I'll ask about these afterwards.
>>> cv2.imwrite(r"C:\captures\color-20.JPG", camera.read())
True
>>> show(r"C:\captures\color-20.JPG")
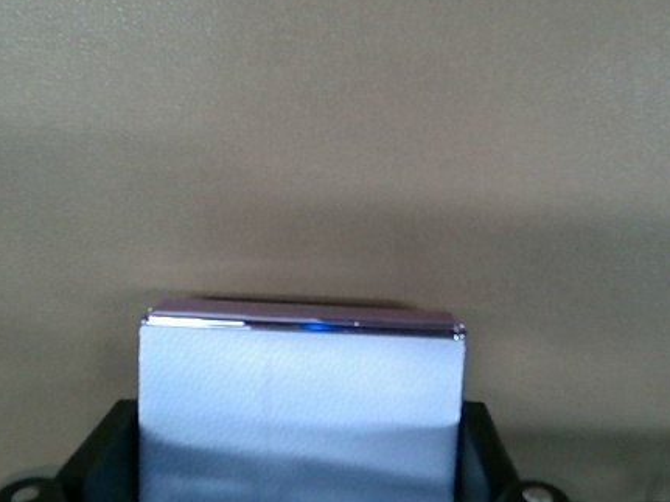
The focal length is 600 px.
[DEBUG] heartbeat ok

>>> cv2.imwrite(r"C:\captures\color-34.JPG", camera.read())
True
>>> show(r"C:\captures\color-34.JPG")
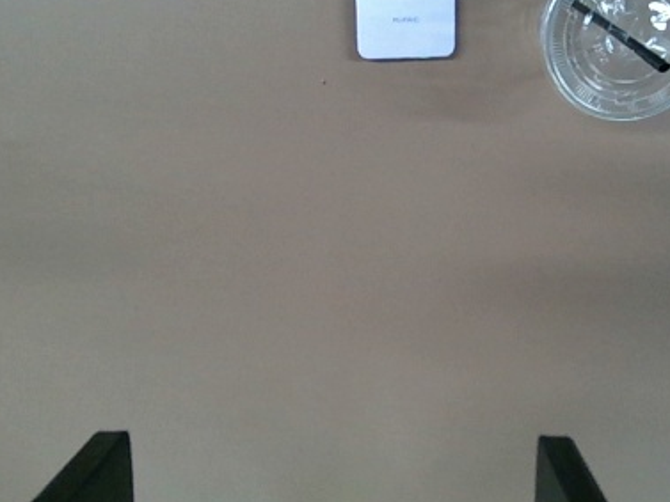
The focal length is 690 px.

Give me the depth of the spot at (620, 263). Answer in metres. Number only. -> 0.572
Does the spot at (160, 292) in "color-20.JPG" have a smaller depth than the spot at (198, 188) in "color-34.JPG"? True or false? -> True.
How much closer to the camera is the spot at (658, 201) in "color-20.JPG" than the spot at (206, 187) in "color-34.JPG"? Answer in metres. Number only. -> 0.427
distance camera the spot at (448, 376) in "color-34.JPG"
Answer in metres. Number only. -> 0.628
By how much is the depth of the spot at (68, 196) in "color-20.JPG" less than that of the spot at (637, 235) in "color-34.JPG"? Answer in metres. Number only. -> 0.404
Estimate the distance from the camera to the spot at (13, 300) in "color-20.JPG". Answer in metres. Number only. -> 0.162
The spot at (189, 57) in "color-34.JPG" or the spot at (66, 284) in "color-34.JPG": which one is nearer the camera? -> spot at (189, 57) in "color-34.JPG"
